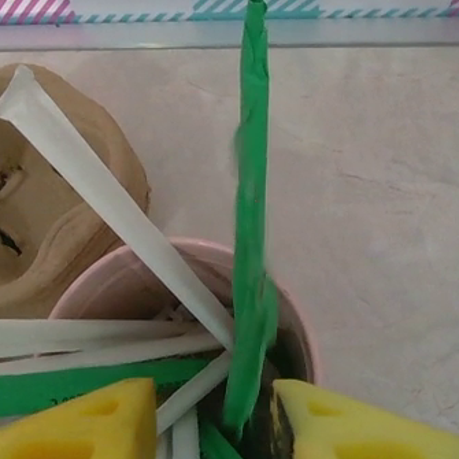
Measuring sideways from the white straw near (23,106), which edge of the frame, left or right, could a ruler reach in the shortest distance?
left
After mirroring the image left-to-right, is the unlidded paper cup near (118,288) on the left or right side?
right
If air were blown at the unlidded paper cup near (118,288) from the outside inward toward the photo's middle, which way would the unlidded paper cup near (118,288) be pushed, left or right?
right
